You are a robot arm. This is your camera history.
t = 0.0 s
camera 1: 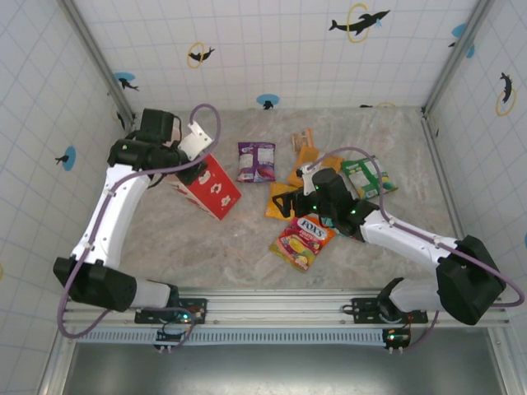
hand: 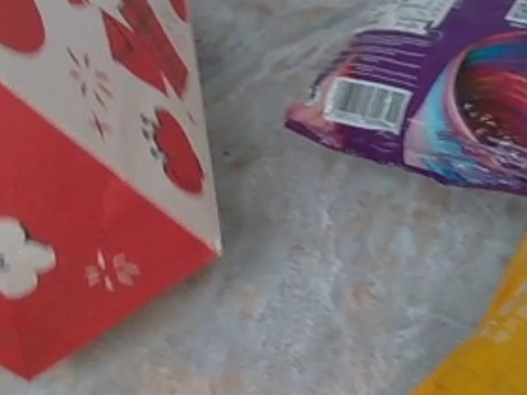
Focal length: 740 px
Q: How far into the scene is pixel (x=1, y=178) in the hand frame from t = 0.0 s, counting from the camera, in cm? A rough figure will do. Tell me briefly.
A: 23 cm or so.
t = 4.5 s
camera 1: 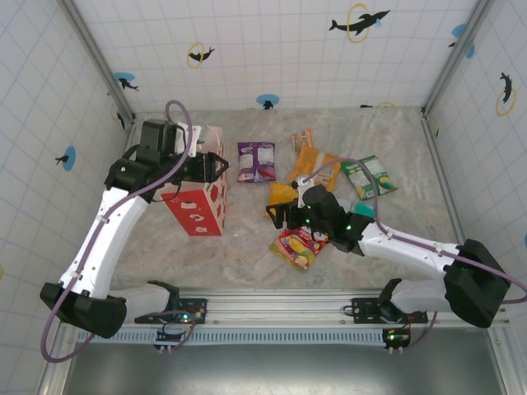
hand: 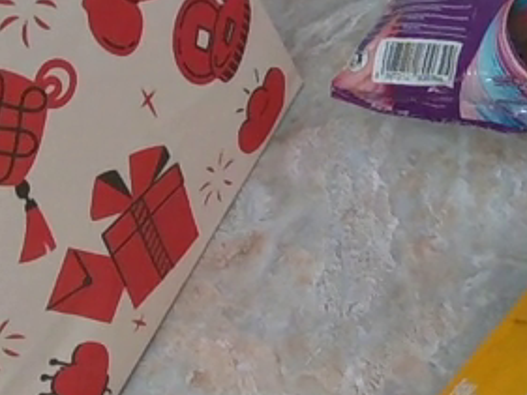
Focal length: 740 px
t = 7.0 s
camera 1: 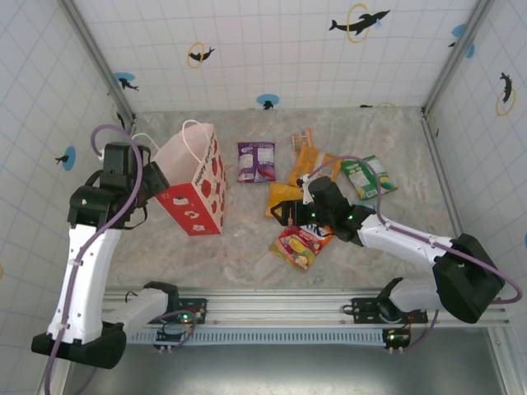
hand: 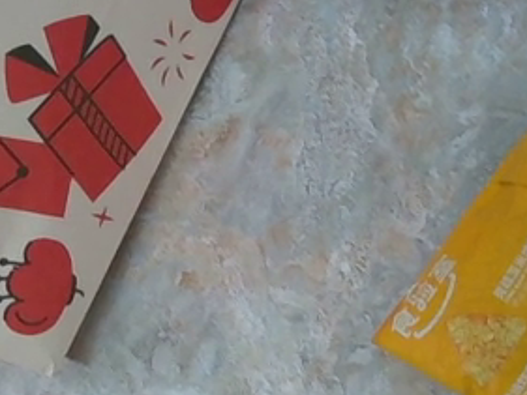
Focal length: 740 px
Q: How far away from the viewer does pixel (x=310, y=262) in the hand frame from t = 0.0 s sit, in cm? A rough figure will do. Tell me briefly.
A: Pixel (x=310, y=262) in the hand frame from t = 0.0 s sits about 30 cm away.
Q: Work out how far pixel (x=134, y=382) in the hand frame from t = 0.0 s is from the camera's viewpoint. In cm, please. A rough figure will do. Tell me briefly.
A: Depth: 31 cm.
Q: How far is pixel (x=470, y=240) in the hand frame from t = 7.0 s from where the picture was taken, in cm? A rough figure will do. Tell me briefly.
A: It's roughly 20 cm from the lens.
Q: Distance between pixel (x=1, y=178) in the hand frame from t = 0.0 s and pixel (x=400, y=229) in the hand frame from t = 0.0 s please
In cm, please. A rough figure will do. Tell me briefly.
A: About 15 cm.
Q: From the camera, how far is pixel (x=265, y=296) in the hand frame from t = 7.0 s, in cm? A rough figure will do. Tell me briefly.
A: 26 cm, roughly.
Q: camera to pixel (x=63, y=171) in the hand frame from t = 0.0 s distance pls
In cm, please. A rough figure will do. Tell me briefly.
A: 24 cm or so.
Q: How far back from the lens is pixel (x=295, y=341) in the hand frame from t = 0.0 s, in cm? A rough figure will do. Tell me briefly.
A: Approximately 29 cm.
